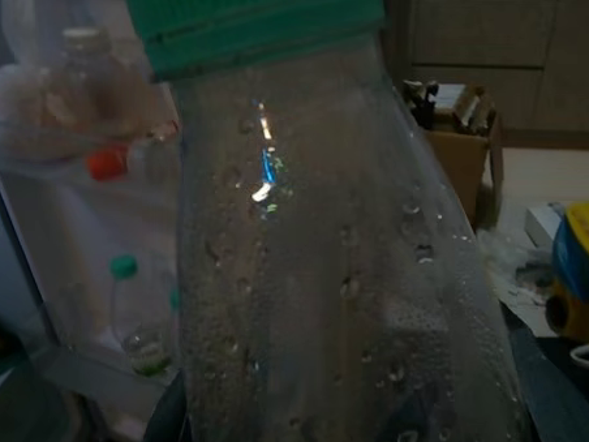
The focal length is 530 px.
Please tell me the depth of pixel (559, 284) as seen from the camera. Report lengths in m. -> 1.174
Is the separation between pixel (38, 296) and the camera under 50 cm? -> no
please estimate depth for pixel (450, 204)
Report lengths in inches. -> 3.0
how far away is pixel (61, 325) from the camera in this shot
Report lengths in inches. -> 28.7
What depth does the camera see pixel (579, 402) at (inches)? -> 2.9
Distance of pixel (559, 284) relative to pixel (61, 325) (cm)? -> 101.8
